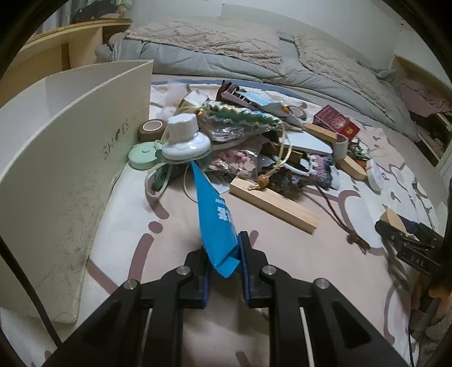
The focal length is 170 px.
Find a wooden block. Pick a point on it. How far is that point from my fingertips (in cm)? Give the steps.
Where the fingertips would meet: pixel (224, 238), depth: about 13.1 cm
Wooden block: pixel (265, 199), depth: about 16.3 cm
Ahead = object depth - fingertip depth = 16.3 - 13.1 = 3.2 cm
Right of the fingertips: about 4.0 cm
Down from the fingertips: about -2.9 cm
Straight-line distance = sqrt(ahead^2 + right^2 + down^2) = sqrt(3.2^2 + 4.0^2 + (-2.9)^2) = 5.9 cm
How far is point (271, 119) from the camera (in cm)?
15.4
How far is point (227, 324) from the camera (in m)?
0.096
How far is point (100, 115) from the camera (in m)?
0.104
